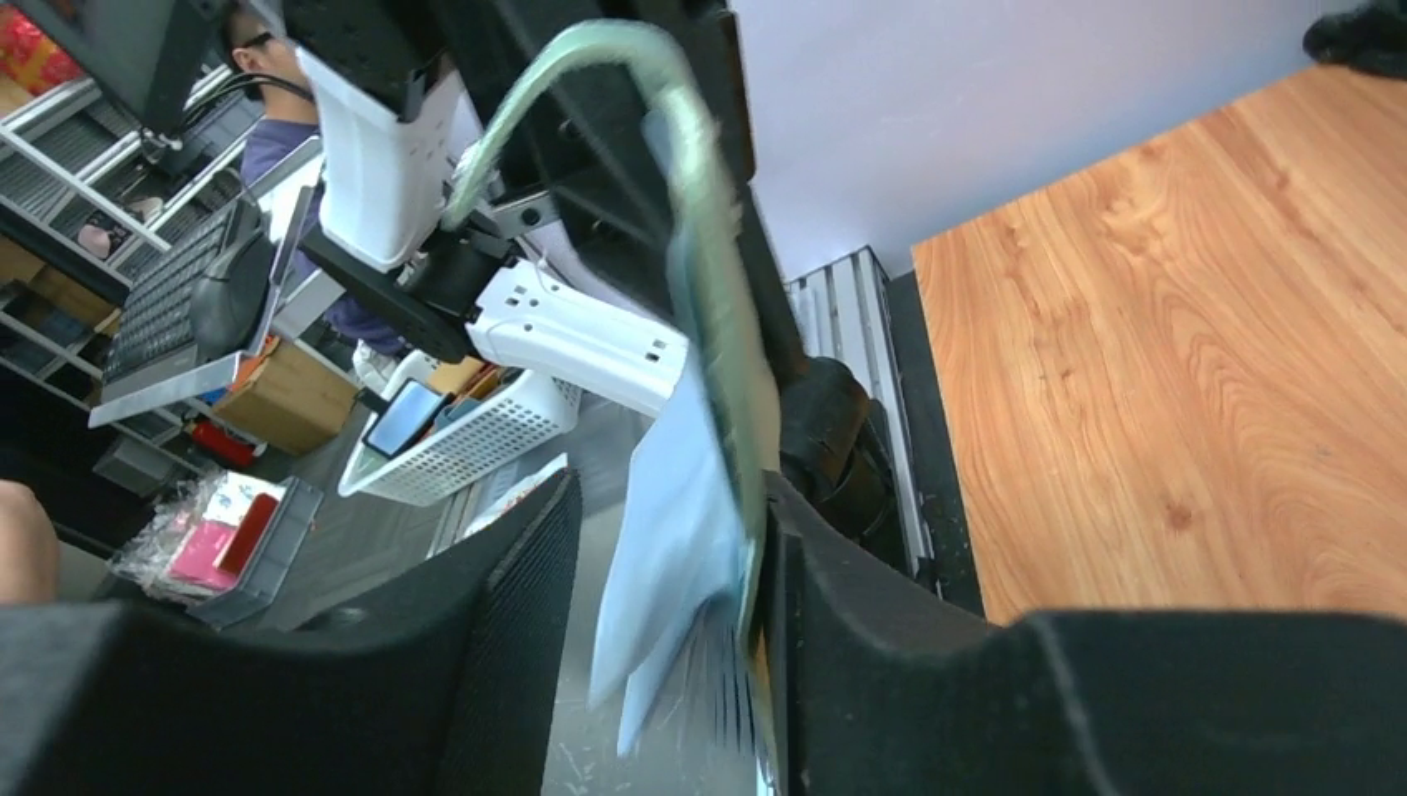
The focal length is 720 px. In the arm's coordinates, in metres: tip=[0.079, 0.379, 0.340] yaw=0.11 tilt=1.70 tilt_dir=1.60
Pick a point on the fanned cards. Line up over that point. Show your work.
Fanned cards: at (672, 531)
Spot straight below the gripper: (668, 487)
Offset right in the picture ≈ 0.002 m
Offset up in the picture ≈ -0.011 m
Picture right, in the arm's axes = (cos(yaw), sin(yaw)) = (cos(0.11), sin(0.11)) = (0.994, 0.110)
Picture up, in the arm's axes = (-sin(yaw), cos(yaw)) = (-0.110, 0.994)
Move = offset right × picture right + offset up × picture up = 0.002 × (0.994, 0.110) + (-0.011) × (-0.110, 0.994) = (0.003, -0.011) m
New position = tip + move = (0.079, 0.379) + (0.003, -0.011) = (0.082, 0.368) m
Length of the move = √(0.003² + (-0.011)²) = 0.011 m
Already lined up (within 0.02 m)? 0.011 < 0.02, so yes
